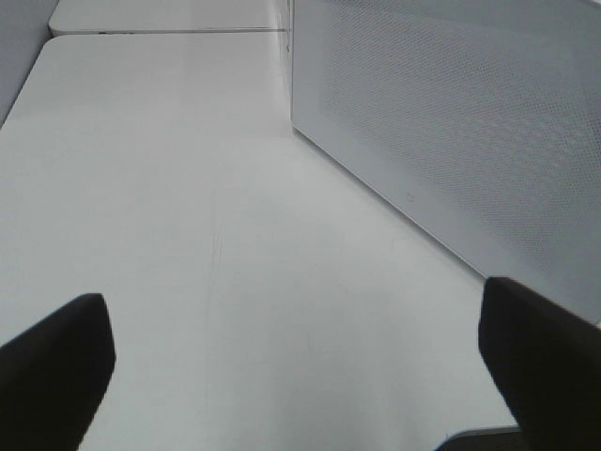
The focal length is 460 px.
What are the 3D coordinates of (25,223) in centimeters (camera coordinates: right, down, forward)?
(-26.7, 1.8, 45.7)

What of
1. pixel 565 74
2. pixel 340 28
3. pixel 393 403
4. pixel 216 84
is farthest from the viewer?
pixel 216 84

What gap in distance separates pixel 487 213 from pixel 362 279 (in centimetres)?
12.1

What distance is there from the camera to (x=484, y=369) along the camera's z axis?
1.203ft

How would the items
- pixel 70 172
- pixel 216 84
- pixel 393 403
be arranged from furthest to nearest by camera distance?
1. pixel 216 84
2. pixel 70 172
3. pixel 393 403

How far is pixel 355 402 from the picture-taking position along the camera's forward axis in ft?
1.14

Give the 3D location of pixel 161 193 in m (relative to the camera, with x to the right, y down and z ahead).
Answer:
(-0.143, -0.012, 0.485)

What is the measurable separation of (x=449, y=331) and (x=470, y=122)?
17.2 cm

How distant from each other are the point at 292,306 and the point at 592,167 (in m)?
0.24

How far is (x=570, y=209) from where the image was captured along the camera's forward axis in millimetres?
305

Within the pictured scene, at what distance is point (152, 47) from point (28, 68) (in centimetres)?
16.4

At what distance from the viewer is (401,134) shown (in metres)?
0.40

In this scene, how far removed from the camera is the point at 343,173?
50.5cm

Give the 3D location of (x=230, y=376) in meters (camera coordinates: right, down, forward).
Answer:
(-0.053, 0.132, 0.360)

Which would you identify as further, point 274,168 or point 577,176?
point 274,168

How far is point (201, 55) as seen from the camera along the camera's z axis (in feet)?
2.14

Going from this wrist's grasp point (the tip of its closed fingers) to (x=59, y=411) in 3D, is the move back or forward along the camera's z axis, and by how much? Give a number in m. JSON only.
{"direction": "back", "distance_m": 0.025}

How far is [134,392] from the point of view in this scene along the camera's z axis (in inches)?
13.87

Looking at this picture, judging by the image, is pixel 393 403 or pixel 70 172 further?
pixel 70 172

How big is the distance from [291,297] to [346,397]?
94 mm

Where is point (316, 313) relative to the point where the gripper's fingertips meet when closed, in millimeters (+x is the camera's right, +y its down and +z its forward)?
(16, 61, 275)

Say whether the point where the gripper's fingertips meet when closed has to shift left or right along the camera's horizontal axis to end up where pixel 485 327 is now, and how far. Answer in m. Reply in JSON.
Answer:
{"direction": "right", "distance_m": 0.048}

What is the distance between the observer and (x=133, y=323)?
0.39 m

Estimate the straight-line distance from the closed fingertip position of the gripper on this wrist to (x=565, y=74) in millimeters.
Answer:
237

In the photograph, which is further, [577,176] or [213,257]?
[213,257]

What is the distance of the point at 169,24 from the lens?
0.71m
